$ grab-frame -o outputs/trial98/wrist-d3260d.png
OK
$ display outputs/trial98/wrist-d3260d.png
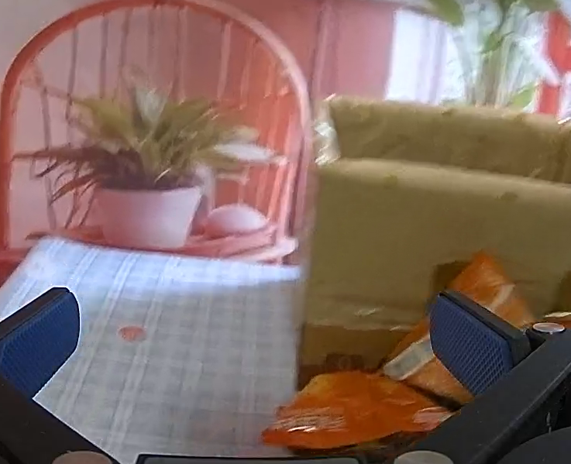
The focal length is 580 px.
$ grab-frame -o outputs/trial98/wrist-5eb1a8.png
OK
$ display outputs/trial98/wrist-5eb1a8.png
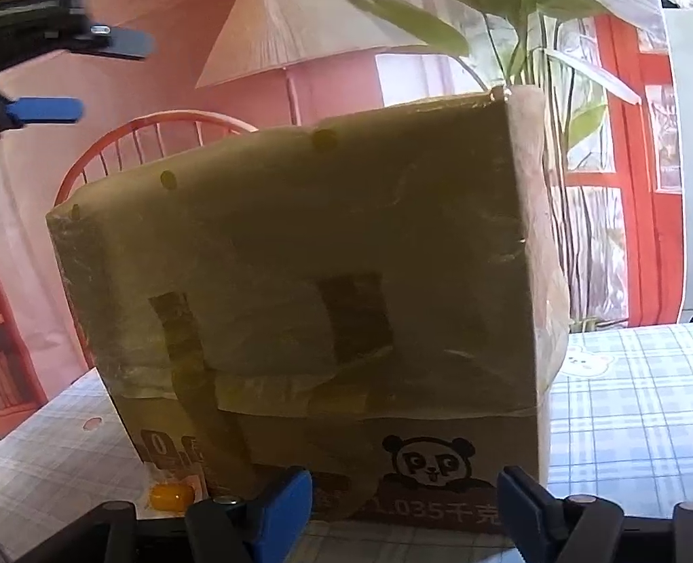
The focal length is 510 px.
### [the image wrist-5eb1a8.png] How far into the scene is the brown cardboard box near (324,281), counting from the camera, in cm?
~21.3 cm

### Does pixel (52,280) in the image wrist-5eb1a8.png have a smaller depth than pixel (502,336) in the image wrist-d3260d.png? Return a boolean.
false

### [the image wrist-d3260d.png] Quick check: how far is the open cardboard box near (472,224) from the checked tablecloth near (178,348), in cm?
~29.5 cm

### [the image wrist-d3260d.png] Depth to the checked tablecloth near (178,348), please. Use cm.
~53.9 cm

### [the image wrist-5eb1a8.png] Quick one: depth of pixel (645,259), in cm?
~58.9 cm

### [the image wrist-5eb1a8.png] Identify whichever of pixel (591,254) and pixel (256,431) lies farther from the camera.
pixel (591,254)

